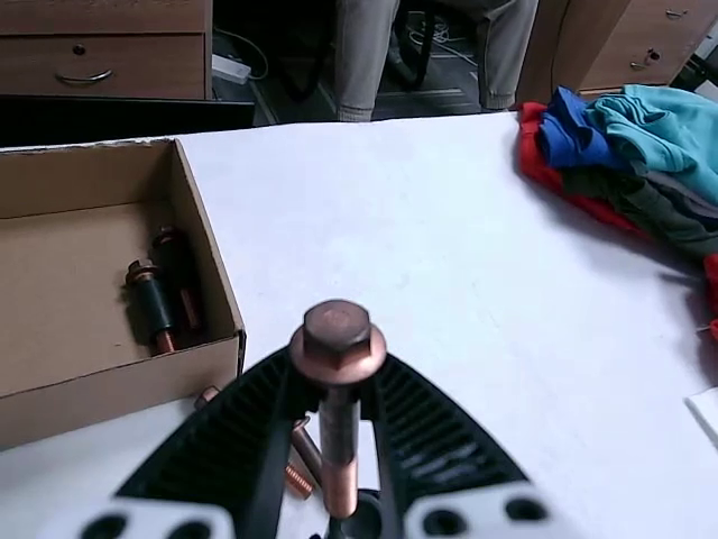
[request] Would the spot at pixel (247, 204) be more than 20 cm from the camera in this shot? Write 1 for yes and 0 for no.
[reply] 1
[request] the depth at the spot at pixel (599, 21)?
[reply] Close to 162.7 cm.
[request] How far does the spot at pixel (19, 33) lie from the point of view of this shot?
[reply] The spot at pixel (19, 33) sits about 93.3 cm away.
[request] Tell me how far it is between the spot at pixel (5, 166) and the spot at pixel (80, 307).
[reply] It comes to 9.3 cm.
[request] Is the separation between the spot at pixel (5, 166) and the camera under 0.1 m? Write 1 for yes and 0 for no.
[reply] 0
